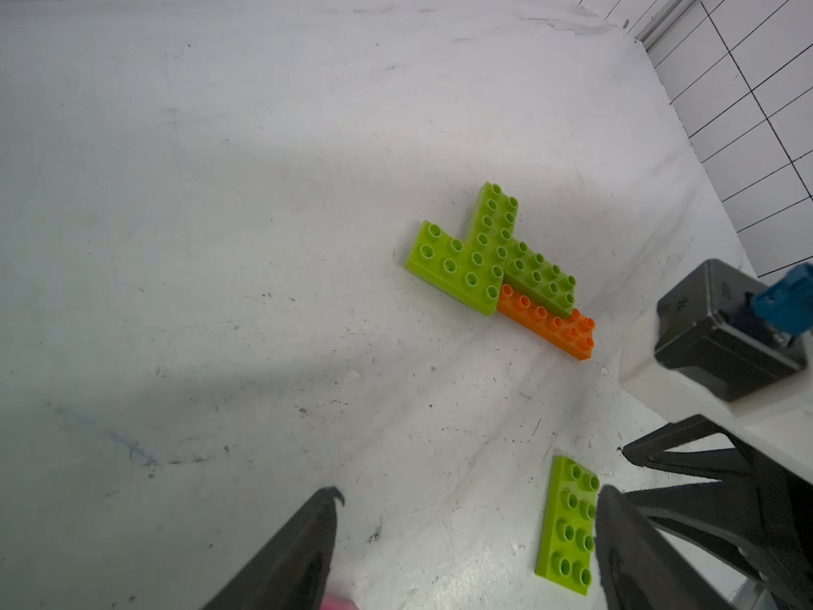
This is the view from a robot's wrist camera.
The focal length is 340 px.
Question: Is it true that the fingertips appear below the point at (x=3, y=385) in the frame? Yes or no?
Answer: yes

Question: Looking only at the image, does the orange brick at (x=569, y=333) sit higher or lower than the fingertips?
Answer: higher

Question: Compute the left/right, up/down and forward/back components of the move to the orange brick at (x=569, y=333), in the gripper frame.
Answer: right: 9.0 centimetres; down: 4.4 centimetres; forward: 15.5 centimetres

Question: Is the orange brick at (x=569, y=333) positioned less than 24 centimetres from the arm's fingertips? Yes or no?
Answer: yes

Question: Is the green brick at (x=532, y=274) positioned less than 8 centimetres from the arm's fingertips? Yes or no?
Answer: no

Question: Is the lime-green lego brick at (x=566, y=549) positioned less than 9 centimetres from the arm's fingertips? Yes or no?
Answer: no

